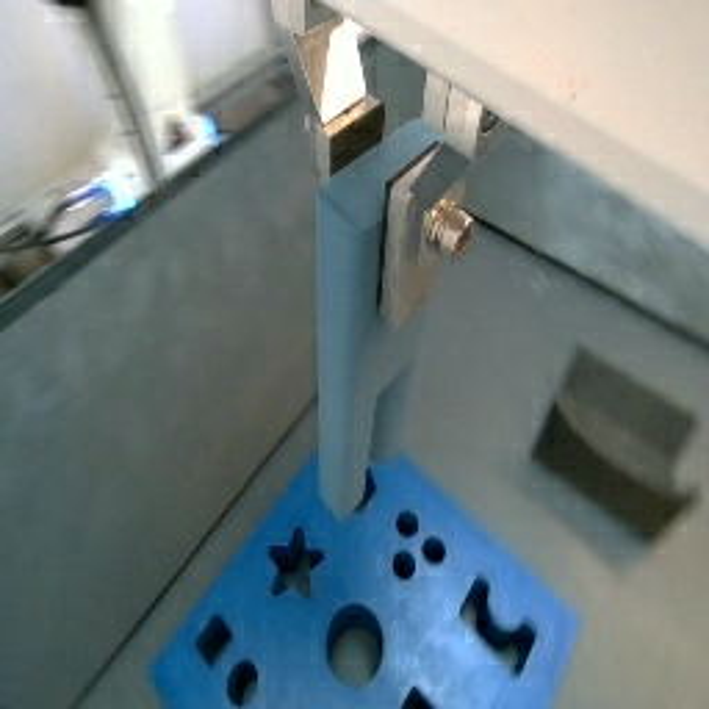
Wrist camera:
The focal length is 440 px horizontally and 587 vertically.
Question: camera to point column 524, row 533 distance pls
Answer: around 40.4 cm

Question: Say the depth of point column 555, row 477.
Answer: around 43.0 cm

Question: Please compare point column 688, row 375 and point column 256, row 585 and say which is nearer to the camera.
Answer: point column 256, row 585

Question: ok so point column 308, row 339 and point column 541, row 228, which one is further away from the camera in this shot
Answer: point column 541, row 228

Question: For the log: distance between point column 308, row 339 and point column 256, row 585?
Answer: around 20.6 cm

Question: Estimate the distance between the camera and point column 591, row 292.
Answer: around 55.3 cm

